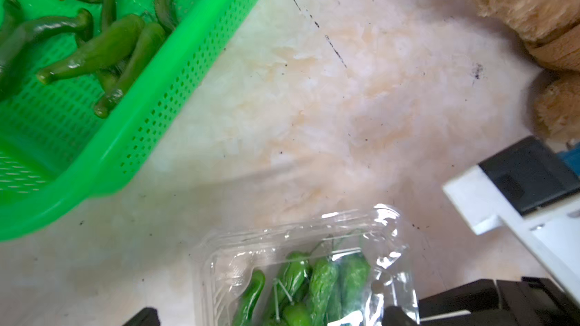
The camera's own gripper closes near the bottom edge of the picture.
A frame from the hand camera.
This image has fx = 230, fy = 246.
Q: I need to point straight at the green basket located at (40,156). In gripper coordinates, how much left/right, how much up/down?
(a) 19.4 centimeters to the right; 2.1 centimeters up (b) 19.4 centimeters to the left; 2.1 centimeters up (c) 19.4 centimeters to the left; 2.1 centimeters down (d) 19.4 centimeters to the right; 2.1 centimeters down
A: b
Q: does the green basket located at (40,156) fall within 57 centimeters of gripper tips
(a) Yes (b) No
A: a
